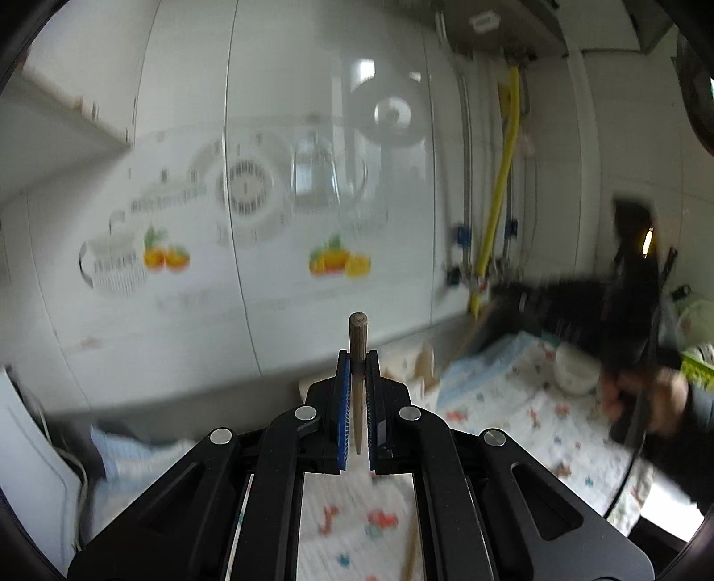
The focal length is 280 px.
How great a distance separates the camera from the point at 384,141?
377mm

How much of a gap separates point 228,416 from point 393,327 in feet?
1.06

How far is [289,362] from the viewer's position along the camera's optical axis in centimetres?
41.3

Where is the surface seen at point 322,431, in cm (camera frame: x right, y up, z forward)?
(-1.1, -4.4, 7.7)

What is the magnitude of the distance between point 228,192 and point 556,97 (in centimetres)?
71.5

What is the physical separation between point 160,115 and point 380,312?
1.488 feet

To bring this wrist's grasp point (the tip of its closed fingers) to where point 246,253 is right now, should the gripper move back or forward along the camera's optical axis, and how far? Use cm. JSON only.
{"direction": "forward", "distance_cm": 20.5}

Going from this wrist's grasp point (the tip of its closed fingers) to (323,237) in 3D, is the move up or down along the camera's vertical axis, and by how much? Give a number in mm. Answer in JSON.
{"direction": "up", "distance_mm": 107}

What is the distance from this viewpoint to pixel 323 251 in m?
0.39

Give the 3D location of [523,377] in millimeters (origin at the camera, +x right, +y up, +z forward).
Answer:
(355, -192, 497)

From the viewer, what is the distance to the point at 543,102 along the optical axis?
1.423ft

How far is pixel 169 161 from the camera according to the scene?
24.9 centimetres

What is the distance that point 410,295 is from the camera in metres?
0.49

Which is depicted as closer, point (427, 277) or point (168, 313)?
point (168, 313)

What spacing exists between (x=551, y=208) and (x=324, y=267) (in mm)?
553

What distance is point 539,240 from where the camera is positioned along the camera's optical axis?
0.58 metres

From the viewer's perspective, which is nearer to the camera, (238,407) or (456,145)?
(238,407)

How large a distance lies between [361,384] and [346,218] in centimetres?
30.3

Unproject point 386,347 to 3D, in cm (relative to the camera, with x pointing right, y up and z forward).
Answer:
(4.8, -10.2, 47.8)

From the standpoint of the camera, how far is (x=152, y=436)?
0.992 feet

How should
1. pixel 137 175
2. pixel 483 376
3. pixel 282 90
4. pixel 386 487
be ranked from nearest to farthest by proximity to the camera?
pixel 137 175, pixel 282 90, pixel 386 487, pixel 483 376

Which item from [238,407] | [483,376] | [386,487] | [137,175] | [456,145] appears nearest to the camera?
[137,175]

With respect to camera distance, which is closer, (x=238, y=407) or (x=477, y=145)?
(x=238, y=407)

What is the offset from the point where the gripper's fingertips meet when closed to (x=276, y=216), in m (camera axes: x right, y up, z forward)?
(-0.108, 0.129, 0.210)

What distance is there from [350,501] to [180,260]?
0.39 metres

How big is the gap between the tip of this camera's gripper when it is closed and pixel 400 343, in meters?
0.37

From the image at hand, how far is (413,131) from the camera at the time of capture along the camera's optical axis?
39.4 cm
